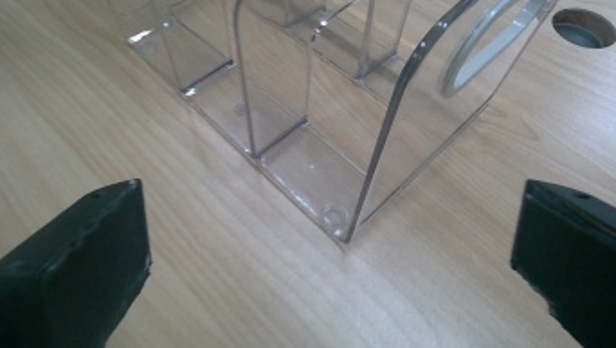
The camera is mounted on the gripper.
[request] Is the point at (181,320) less than 9cm away from where the picture was taken? Return a boolean.
[reply] false
[request] What is the Euclidean distance between the point at (157,271) and the point at (382,336), in cm? Leave out the unit.
[reply] 12.6
[request] Which has more distance from the camera: the point at (427,159) or the point at (157,271)?
[reply] point at (427,159)
[request] For the point at (98,300) and the point at (382,336), whose distance to the camera is larger?
[reply] point at (382,336)
